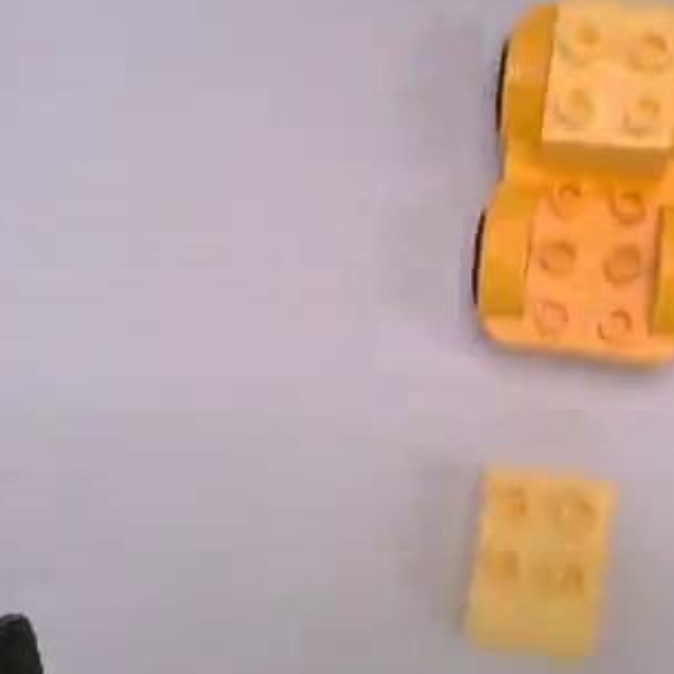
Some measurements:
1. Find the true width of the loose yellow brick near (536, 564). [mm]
33 millimeters
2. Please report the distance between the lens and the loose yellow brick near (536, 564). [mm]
210 millimeters
